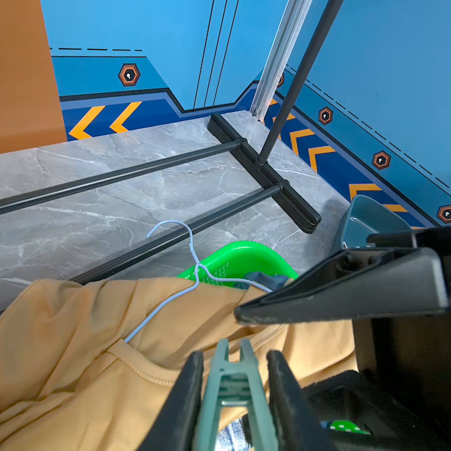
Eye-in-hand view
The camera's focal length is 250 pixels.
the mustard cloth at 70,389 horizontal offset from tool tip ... Left: 13.2 cm
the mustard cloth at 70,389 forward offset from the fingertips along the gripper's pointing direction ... 6.0 cm
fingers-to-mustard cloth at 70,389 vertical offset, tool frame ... Down: 11.4 cm
